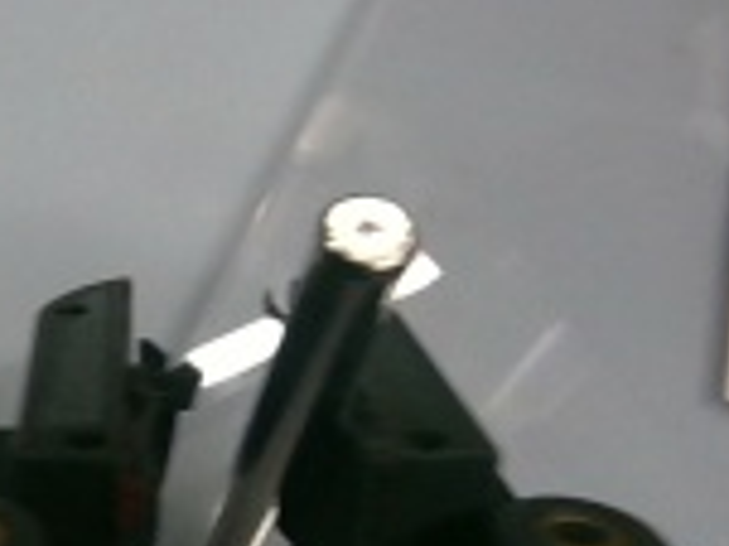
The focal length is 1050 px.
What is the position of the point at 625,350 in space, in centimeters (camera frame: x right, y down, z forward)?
(3.4, 1.1, 15.4)

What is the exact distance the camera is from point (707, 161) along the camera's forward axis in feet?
0.585

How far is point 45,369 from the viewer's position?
3.30 inches

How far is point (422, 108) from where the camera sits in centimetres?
17.0

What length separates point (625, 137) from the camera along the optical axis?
0.177m

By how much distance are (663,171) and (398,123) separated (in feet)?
0.134

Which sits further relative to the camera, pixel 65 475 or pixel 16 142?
pixel 16 142

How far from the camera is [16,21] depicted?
16.1cm

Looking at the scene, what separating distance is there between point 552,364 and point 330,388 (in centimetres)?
7.4

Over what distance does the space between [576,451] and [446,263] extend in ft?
0.102

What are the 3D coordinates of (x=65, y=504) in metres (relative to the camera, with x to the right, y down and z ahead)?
(-0.021, 0.017, 0.073)

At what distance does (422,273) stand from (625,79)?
0.055m

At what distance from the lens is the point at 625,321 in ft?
0.514

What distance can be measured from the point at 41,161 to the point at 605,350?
0.083m

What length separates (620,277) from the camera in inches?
6.33

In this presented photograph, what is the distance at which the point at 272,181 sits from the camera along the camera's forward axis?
6.10 inches

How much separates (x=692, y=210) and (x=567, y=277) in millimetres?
26

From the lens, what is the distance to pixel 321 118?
0.164 m

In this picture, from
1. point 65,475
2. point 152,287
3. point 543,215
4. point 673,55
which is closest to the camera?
point 65,475

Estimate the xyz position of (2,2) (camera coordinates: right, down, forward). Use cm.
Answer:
(-5.7, -4.4, 16.2)

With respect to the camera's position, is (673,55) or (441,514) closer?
(441,514)

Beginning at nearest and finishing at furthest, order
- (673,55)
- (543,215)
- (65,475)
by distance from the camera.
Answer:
(65,475)
(543,215)
(673,55)
